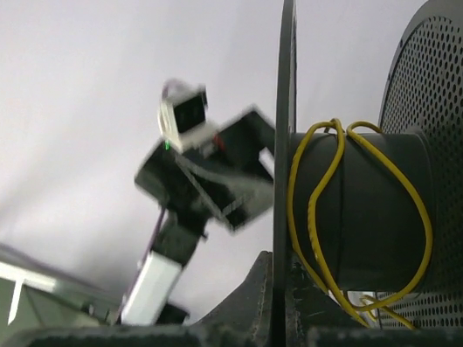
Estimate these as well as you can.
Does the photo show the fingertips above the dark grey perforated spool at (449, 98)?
No.

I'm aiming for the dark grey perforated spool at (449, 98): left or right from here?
The dark grey perforated spool at (449, 98)? right.

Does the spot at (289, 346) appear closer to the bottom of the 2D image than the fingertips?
Yes.

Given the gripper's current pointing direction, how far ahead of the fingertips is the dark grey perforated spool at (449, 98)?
56 millimeters or so.

